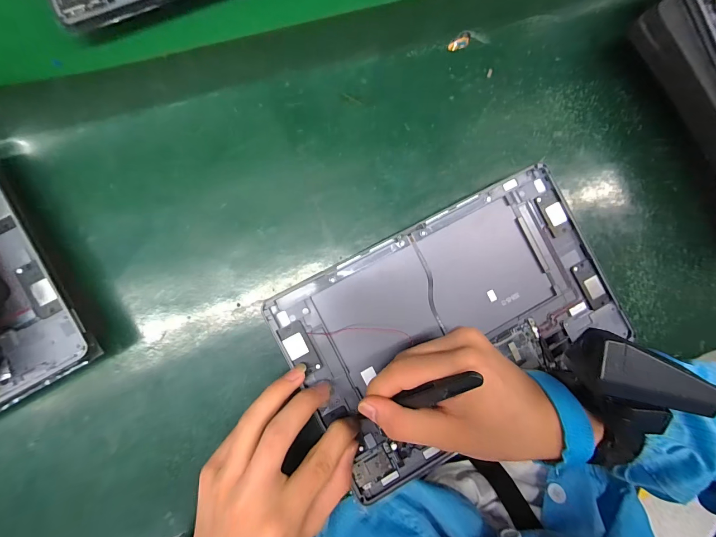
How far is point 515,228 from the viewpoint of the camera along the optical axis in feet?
0.881

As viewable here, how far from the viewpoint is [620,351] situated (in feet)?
0.580

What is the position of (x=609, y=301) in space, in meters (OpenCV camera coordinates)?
(0.206, 0.027, 0.267)

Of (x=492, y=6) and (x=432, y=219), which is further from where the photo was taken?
(x=492, y=6)

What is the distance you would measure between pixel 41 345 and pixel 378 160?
28.3 cm

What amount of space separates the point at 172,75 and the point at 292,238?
16.4cm

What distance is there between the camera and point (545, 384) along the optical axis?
0.211 metres

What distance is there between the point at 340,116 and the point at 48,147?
23.1 centimetres

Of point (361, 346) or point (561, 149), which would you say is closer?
point (361, 346)

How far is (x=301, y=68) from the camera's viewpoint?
0.276 metres

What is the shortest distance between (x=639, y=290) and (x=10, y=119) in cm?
54.3

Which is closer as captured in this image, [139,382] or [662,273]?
[139,382]

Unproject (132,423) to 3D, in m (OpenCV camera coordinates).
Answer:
(-0.176, 0.122, 0.254)

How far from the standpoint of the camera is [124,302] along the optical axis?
0.257 m

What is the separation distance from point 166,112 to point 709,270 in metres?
0.505

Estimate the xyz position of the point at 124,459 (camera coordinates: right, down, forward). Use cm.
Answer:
(-18.0, 14.7, 25.0)

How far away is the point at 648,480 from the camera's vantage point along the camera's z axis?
7.89 inches

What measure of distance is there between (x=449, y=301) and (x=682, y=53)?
0.266m

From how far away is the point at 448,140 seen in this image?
0.950ft

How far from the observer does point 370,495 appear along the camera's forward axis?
240mm

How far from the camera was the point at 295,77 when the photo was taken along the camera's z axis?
0.905 ft
